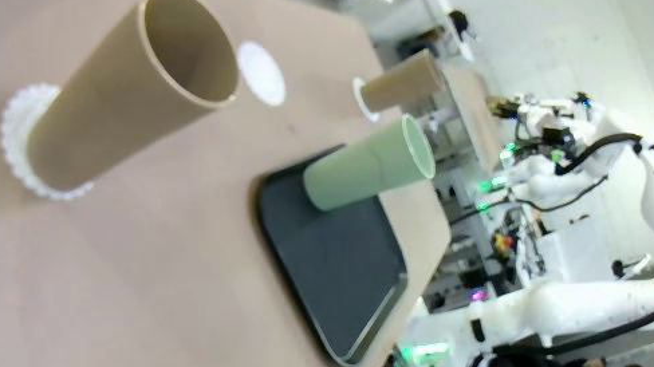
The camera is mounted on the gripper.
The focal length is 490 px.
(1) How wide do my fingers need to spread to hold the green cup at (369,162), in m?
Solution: Maybe 0.071 m.
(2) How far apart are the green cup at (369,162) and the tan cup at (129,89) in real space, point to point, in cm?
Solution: They're about 37.8 cm apart.
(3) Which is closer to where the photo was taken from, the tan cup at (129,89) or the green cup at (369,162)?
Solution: The tan cup is closer to the camera.
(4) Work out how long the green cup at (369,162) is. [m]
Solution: Roughly 0.173 m.
